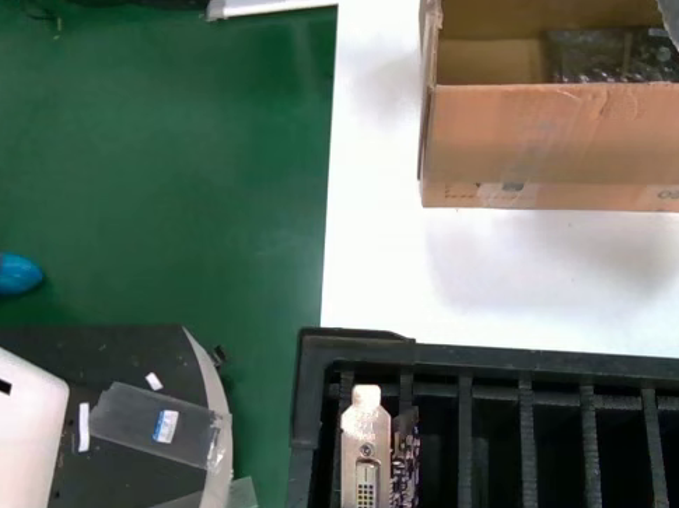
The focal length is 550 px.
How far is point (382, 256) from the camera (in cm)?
55.1
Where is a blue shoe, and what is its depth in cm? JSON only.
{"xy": [17, 276], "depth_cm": 131.8}
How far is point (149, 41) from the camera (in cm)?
165.3
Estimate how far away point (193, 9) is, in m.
1.68
